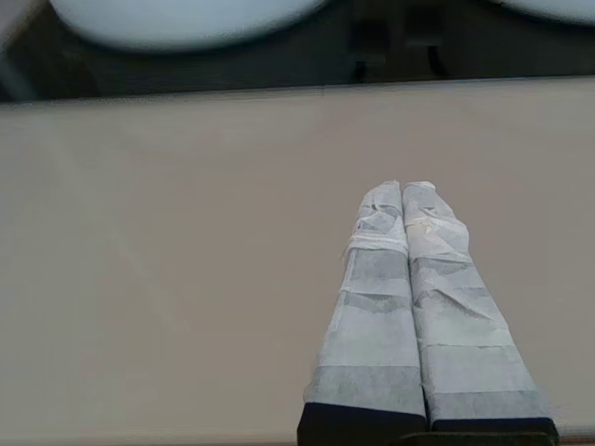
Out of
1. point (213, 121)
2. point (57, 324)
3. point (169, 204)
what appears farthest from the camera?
point (213, 121)

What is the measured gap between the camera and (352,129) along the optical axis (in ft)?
1.151

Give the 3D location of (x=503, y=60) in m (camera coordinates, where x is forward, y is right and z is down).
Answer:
(0.385, 0.175, -0.139)

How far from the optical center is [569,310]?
237mm

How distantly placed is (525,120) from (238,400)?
274 mm

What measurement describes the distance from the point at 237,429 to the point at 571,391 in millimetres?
159

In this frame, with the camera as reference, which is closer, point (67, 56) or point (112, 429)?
point (112, 429)

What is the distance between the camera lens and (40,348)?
273 mm

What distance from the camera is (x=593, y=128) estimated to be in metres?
0.320

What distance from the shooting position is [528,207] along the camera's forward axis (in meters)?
0.285

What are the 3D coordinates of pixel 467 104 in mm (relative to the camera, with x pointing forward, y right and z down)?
(355, 132, -92)

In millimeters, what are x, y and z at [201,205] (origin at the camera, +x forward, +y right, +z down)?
(324, -61, -12)

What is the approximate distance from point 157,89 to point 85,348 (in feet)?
0.764

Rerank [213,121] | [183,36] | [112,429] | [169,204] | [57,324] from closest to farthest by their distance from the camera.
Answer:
[112,429], [57,324], [169,204], [213,121], [183,36]

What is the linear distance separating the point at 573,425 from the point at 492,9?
0.387 meters

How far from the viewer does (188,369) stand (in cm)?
24.9

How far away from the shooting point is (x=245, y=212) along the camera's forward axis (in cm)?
31.4

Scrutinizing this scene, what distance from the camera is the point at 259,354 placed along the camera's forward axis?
0.814 feet

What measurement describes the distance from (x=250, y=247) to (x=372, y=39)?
244 millimetres

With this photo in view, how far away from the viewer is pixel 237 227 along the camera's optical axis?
0.306 m

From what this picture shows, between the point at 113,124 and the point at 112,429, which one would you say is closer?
the point at 112,429

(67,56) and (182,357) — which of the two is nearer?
(182,357)

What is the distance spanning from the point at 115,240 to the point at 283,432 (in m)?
0.166
